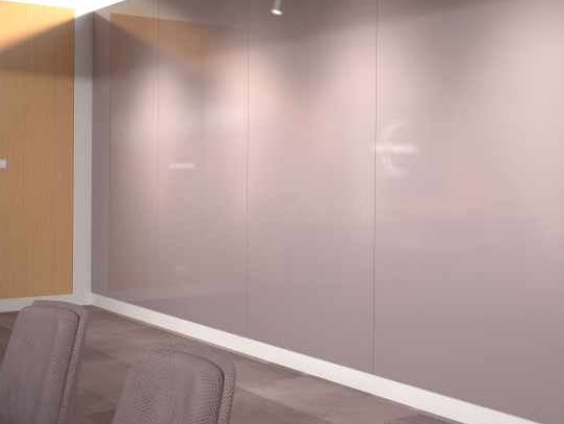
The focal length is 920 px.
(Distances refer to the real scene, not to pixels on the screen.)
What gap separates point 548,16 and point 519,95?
17.2 inches

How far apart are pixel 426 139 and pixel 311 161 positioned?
1.18 meters

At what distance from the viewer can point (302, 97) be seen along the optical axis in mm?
6464

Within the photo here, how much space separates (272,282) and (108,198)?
121 inches

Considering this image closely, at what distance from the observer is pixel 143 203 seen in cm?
867

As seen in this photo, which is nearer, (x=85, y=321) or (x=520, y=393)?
(x=85, y=321)

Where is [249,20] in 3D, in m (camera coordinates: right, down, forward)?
(-0.25, -1.46, 7.04)

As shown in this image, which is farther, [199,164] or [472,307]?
[199,164]

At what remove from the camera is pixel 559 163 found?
15.0ft

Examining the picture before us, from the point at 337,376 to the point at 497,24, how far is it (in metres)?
2.60

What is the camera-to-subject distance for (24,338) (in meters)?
3.24

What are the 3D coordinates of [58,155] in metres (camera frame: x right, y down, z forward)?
(-2.25, -0.57, 9.50)

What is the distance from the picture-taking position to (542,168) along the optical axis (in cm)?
466

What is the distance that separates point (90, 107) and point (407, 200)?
505 cm

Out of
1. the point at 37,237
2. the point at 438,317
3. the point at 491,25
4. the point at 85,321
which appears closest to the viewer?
the point at 85,321

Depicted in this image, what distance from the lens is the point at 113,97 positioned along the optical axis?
920 centimetres

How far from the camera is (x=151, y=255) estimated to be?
853 centimetres

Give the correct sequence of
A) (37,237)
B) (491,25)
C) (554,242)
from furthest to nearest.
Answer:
(37,237)
(491,25)
(554,242)

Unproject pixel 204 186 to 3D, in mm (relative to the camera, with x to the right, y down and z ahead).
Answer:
(-636, -209, 7674)

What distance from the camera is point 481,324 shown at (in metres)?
5.05

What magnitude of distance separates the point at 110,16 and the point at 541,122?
18.7 feet

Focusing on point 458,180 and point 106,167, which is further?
point 106,167

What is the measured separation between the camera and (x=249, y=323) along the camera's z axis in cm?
712
